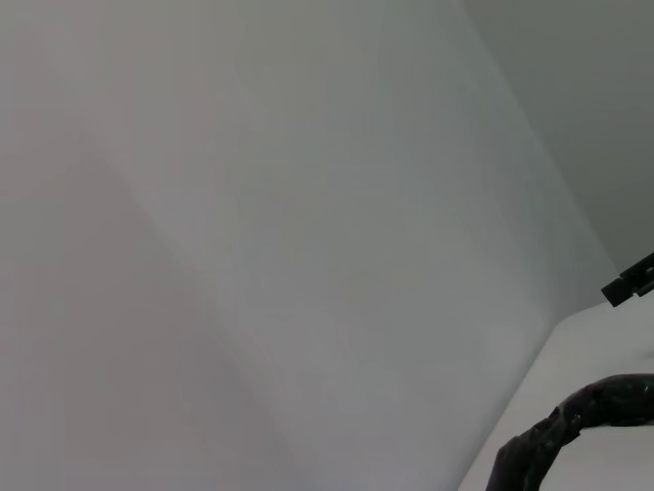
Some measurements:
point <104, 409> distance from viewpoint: 32.5 centimetres
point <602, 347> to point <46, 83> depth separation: 19.1 centimetres
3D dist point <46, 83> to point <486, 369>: 40.9 centimetres
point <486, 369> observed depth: 54.8 centimetres
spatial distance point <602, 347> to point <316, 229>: 28.3 centimetres
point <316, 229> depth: 46.4 centimetres
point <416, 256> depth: 53.2 centimetres
